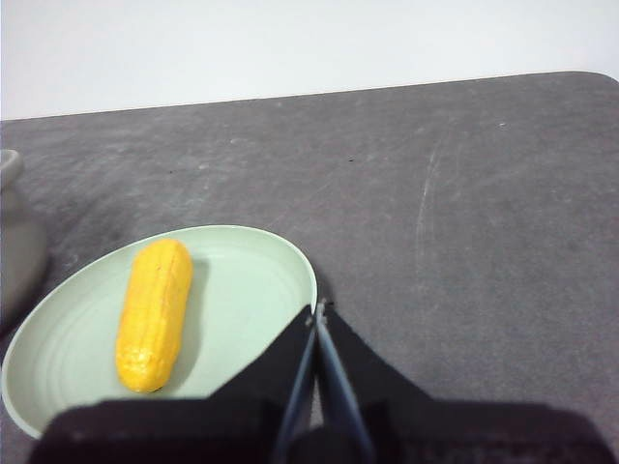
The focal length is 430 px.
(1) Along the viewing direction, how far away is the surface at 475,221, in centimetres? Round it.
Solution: Roughly 38 cm.
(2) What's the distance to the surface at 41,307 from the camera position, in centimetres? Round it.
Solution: That's 31 cm.
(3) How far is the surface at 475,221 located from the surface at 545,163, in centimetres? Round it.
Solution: I get 13 cm.
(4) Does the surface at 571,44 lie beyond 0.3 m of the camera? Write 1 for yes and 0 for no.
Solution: 1
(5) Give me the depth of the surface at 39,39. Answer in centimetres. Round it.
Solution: That's 76 cm.
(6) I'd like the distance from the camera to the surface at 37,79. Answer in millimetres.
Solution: Depth: 803 mm.
